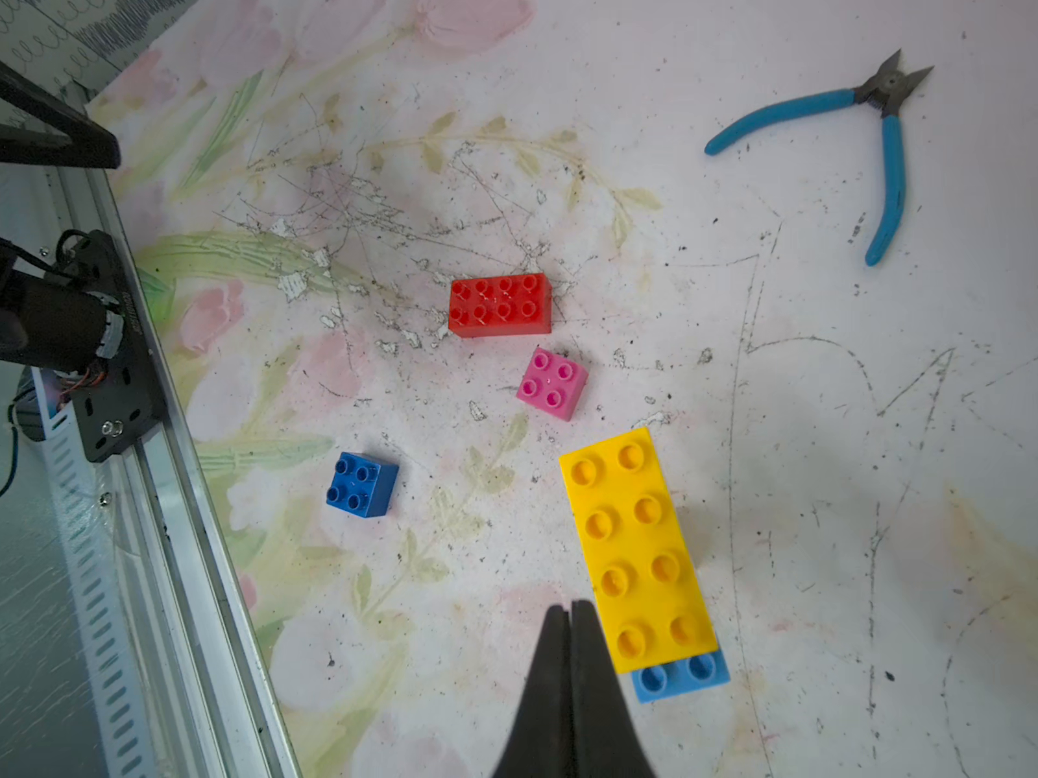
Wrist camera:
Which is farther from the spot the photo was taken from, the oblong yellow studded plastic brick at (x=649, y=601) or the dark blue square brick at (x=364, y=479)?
the dark blue square brick
